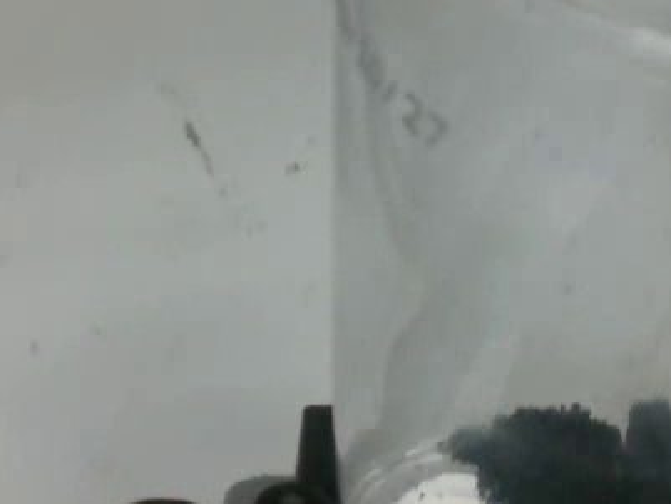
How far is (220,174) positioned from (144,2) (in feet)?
0.475

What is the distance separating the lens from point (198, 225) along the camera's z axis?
19.14 inches

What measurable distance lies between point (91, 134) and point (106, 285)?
0.099 m

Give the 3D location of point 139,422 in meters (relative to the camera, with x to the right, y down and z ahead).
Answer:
(-0.083, 0.072, 0.427)

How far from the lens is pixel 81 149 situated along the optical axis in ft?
1.722

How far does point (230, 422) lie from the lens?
0.422 meters

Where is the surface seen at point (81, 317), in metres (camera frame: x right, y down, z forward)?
(-0.117, 0.030, 0.463)

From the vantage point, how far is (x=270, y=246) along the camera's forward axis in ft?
1.551

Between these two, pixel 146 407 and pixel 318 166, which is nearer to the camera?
pixel 146 407

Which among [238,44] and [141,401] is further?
[238,44]

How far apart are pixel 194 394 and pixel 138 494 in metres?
0.049

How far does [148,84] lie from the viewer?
54.7cm

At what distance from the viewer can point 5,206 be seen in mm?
509

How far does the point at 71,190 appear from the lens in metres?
0.510

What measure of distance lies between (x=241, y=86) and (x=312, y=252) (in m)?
0.118

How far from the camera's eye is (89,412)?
0.434 m

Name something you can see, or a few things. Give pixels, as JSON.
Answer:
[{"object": "jar", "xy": [589, 233]}]

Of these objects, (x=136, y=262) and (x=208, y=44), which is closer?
(x=136, y=262)
